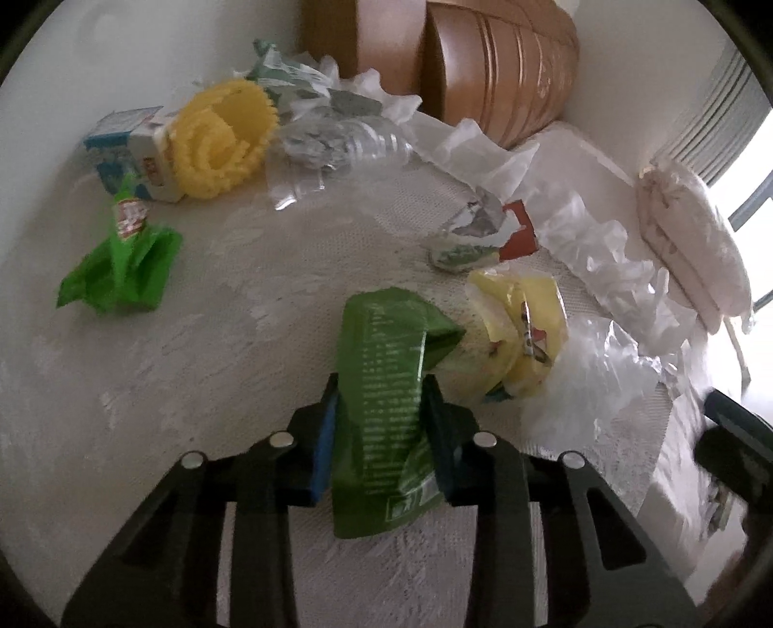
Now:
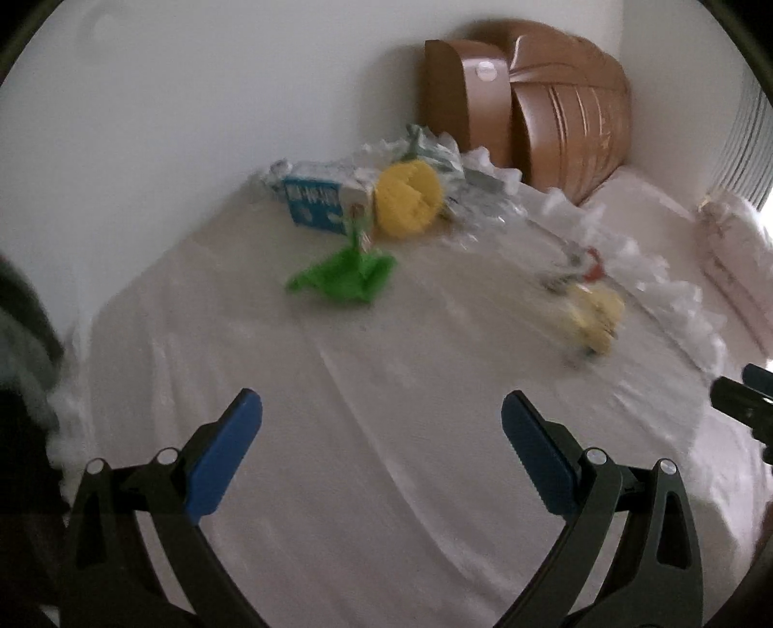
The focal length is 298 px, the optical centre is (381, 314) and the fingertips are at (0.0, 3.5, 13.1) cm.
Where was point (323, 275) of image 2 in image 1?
[85, 274]
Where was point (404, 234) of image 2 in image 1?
[208, 192]
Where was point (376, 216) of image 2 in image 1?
[172, 171]
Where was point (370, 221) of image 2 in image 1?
[170, 180]
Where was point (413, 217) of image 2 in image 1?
[222, 165]
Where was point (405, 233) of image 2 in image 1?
[208, 191]
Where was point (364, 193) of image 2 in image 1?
[152, 141]
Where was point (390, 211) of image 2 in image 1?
[183, 161]
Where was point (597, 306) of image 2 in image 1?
[520, 310]
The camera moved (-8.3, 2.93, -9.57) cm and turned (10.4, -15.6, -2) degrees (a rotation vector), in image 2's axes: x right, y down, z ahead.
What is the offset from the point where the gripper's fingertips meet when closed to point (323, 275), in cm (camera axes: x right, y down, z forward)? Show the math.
Match in image 1: (85, 274)
Lens distortion: too large to triangulate
Depth by eye ≈ 24.0 cm
Right of the camera = (x - centre x) × depth / focal length = (323 - 381) × 24.0 / 298 = -4.7 cm
Down from the camera = (y - centre y) × depth / focal length = (275 - 314) × 24.0 / 298 = -3.1 cm
From the fingertips = (right, down, depth) - fingertips = (-4.7, -3.1, 24.0) - (0.0, 3.5, 13.1) = (-4.7, -6.6, 10.9) cm
Between the fingers? no
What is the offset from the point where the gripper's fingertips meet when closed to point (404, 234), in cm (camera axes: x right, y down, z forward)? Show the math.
Match in image 1: (208, 192)
Lens distortion: too large to triangulate
Depth by eye ≈ 28.4 cm
Right of the camera ≈ 2.2 cm
Down from the camera ≈ -7.8 cm
From the fingertips = (right, down, depth) - fingertips = (2.2, -7.8, 28.4) - (0.0, 3.5, 13.1) = (2.2, -11.3, 15.3) cm
Between the fingers? no
